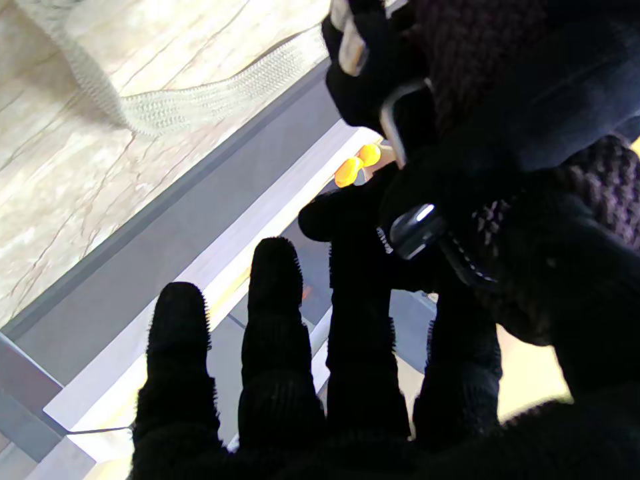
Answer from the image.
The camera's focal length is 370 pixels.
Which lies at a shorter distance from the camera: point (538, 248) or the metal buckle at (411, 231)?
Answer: Point (538, 248)
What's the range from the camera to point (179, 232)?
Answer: Around 434 millimeters
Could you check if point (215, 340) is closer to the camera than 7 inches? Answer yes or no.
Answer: No
